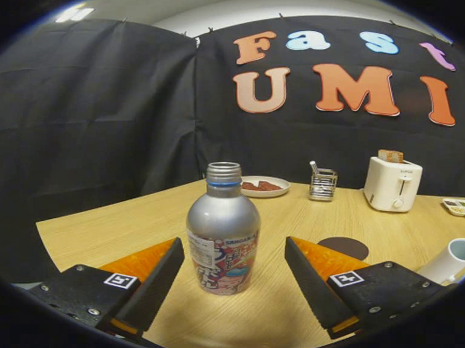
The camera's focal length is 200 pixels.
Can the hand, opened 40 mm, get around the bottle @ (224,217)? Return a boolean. false
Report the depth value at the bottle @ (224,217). Estimated at 163 mm.
